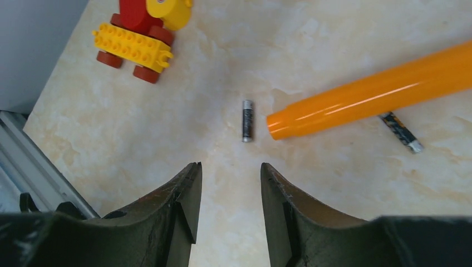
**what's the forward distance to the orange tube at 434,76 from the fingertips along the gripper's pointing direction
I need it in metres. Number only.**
0.061

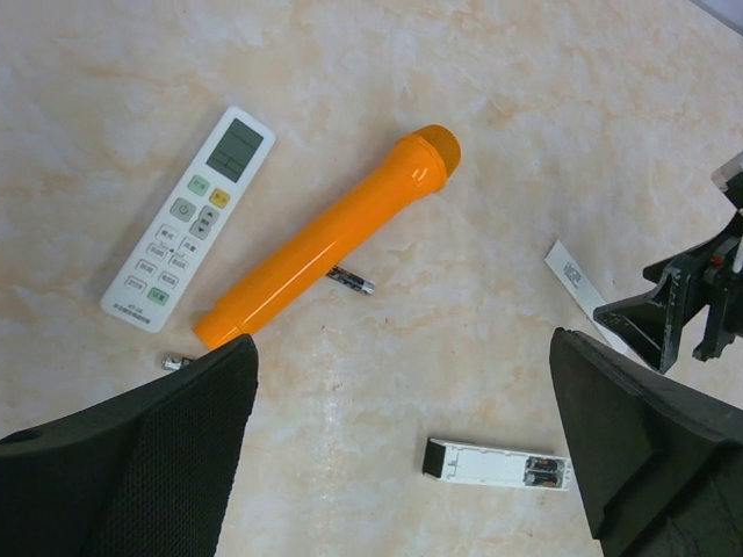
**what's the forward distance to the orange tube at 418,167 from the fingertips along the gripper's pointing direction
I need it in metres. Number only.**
0.215

